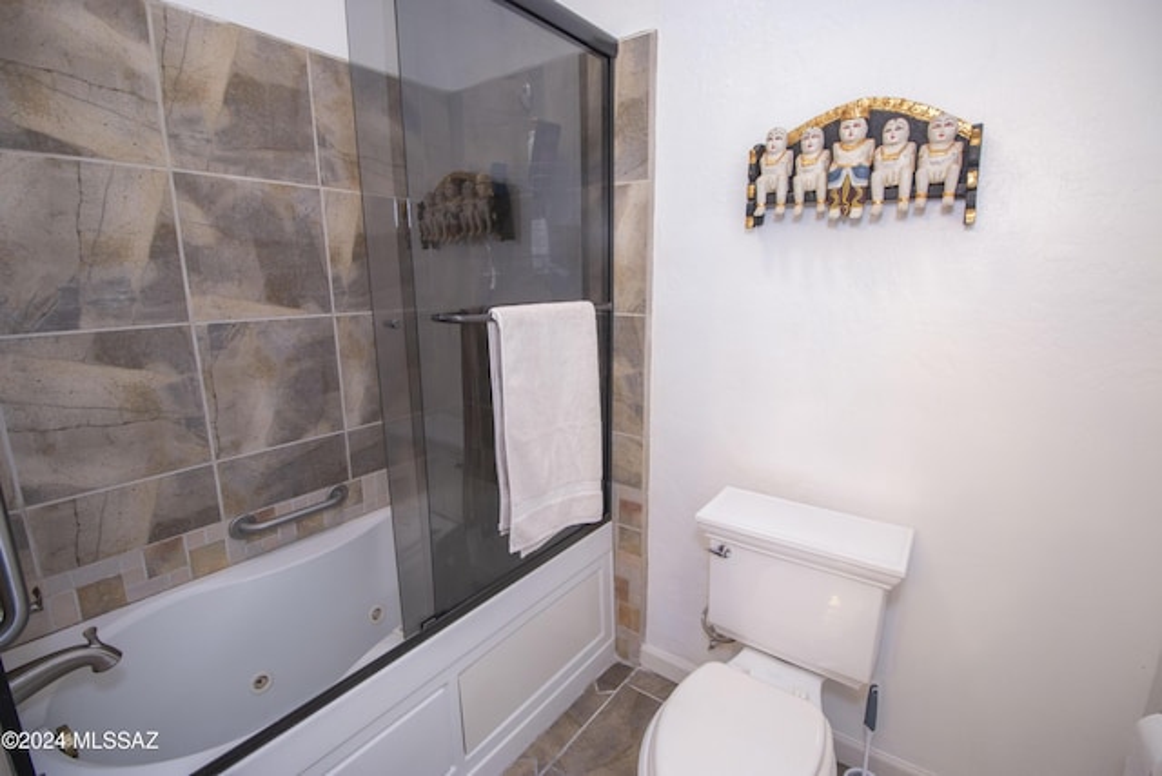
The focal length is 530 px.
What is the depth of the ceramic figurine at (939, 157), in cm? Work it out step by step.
Edge pixels: (937, 114), (923, 210)
Actual span ≈ 20.2 cm
Span in the image = √((937 − 923)² + (210 − 114)²) = 97 px
Depth = focal length × actual span / span in the image = 530 × 20.2 / 97 = 110.4 cm
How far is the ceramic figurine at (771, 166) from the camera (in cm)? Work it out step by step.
Edge pixels: (777, 127), (763, 216)
Actual span ≈ 22.0 cm
Span in the image = √((777 − 763)² + (216 − 127)²) = 90 px
Depth = focal length × actual span / span in the image = 530 × 22.0 / 90 = 129.6 cm
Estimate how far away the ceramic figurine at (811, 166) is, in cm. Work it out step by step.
Edge pixels: (808, 127), (801, 214)
Actual span ≈ 20.9 cm
Span in the image = √((808 − 801)² + (214 − 127)²) = 87 px
Depth = focal length × actual span / span in the image = 530 × 20.9 / 87 = 127.3 cm
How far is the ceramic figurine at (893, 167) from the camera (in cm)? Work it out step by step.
Edge pixels: (894, 117), (879, 217)
Actual span ≈ 22.0 cm
Span in the image = √((894 − 879)² + (217 − 117)²) = 101 px
Depth = focal length × actual span / span in the image = 530 × 22.0 / 101 = 115.4 cm
